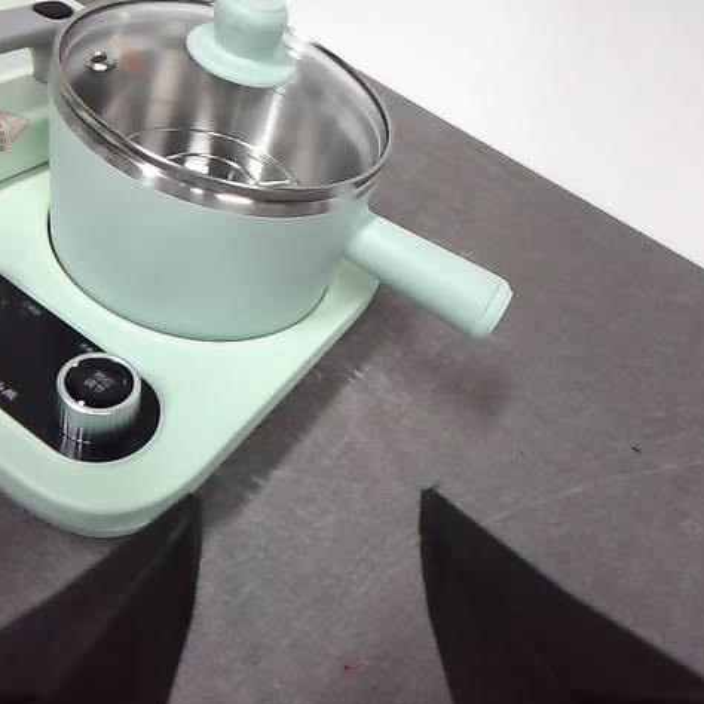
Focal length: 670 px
To aim the arm at the steamer seen at (x=195, y=254), jog it 0.05 m to the left and 0.01 m up.
Along the tool axis, the steamer seen at (x=195, y=254) sits beyond the tool tip by 0.18 m.
